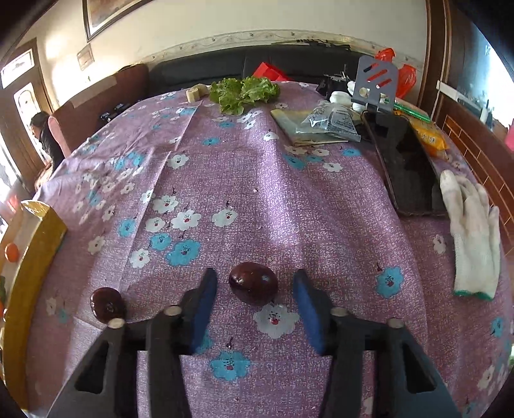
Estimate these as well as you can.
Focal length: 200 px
camera proximity the pale chunk vs the plastic bag ... The plastic bag
proximity winner the dark red plum vs the black tray ... The dark red plum
grip width for the dark red plum ... 3 centimeters
the purple flowered cloth depth from viewpoint ... 18 centimeters
